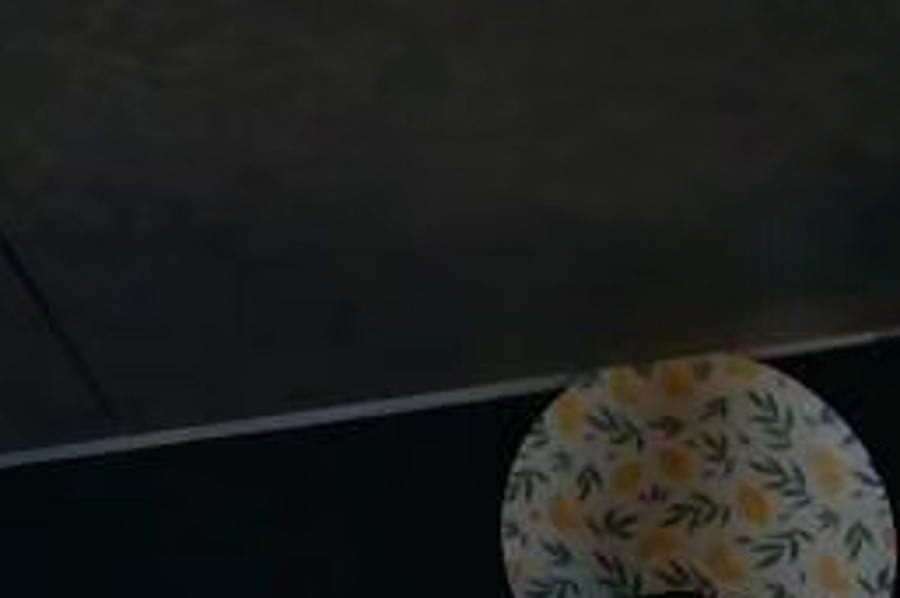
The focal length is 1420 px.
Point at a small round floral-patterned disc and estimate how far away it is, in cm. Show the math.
Location: (705, 477)
Endpoints: (509, 569), (883, 489)
Span in pixels = sqrt((883 - 509)**2 + (569 - 489)**2) = 382 px
True span ~ 18.8 cm
Distance = focal length * true span / span in pixels = 1420 * 18.8 / 382 = 69.9 cm
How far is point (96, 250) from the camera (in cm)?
42.8
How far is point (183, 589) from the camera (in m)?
0.711
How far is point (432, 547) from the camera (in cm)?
70.9
